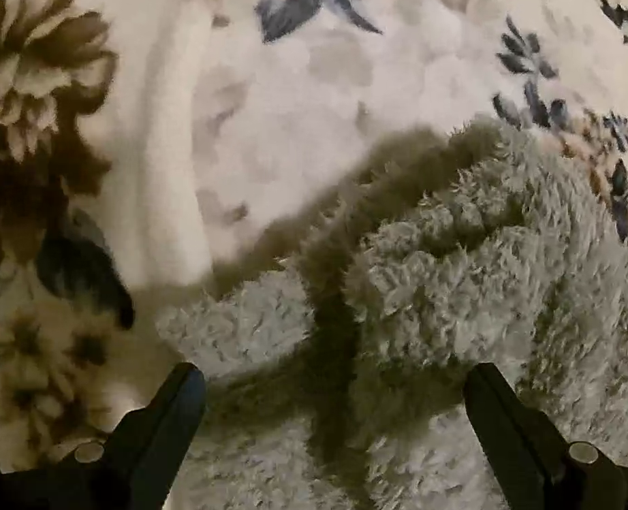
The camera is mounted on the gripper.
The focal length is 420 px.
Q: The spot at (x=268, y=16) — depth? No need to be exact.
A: 18 cm
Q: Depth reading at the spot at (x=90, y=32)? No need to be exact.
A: 17 cm
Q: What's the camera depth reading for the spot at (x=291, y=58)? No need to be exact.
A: 18 cm
